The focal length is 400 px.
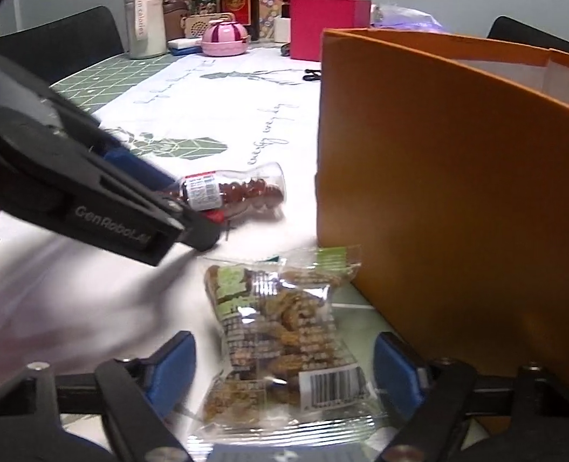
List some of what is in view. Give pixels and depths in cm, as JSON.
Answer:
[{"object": "box", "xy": [482, 216], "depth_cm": 11.1}, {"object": "bottle", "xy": [234, 192], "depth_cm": 22.6}]

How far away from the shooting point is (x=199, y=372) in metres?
0.152

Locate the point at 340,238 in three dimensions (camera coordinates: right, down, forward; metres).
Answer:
(0.027, 0.003, 0.195)

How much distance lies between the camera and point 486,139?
0.334 feet

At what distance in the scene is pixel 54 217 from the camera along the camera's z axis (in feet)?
0.351

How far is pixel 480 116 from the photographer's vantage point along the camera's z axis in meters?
0.102

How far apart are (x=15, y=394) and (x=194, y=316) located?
0.359 feet

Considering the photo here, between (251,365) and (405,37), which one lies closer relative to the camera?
(251,365)

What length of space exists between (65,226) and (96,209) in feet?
0.037

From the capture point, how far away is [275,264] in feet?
0.485

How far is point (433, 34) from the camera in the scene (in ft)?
0.611

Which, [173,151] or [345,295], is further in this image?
[173,151]

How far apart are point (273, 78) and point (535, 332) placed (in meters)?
0.508

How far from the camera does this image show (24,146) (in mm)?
96

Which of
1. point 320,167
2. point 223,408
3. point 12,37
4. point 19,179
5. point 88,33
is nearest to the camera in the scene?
point 19,179

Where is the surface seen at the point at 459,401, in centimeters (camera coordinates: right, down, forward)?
(3.7, 3.5, 7.3)

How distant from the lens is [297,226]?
0.778 ft

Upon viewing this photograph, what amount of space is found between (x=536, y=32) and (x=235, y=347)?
783 mm
